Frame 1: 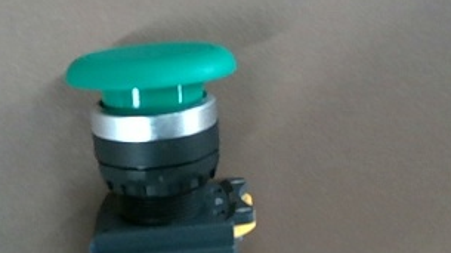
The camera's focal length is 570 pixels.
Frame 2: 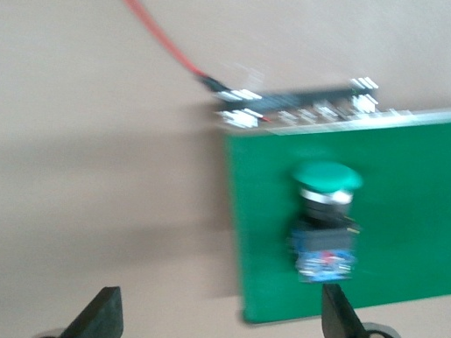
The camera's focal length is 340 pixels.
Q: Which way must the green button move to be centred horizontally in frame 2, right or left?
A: left
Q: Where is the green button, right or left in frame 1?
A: left
